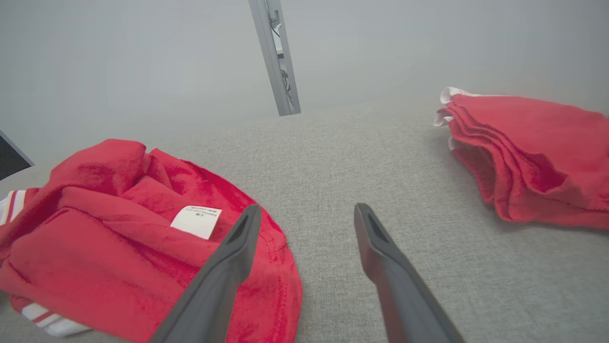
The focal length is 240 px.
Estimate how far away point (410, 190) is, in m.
0.208
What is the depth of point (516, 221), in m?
0.168
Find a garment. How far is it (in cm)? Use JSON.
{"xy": [102, 266], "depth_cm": 13.7}
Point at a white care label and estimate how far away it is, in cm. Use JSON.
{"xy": [195, 219], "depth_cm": 16.0}
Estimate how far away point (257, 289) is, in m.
0.140
